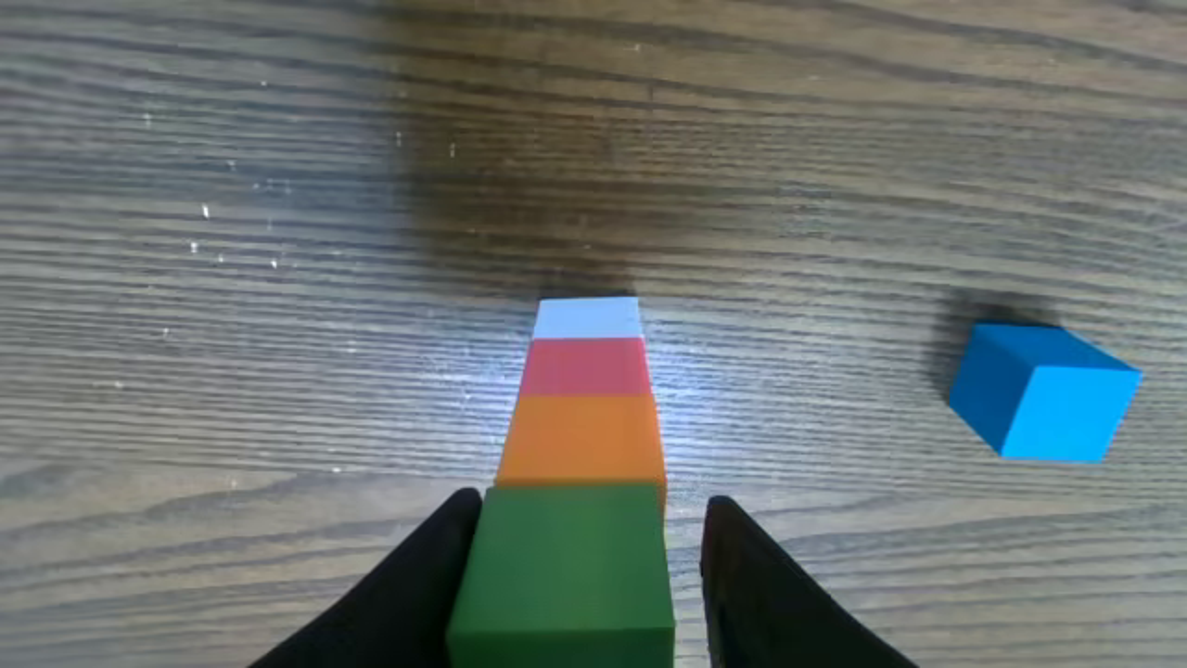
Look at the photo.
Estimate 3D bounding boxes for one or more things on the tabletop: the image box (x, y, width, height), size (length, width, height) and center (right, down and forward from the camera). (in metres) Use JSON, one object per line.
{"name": "blue cube", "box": [950, 323, 191, 139], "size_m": [0.028, 0.027, 0.027], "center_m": [0.113, 0.013, 0.157]}

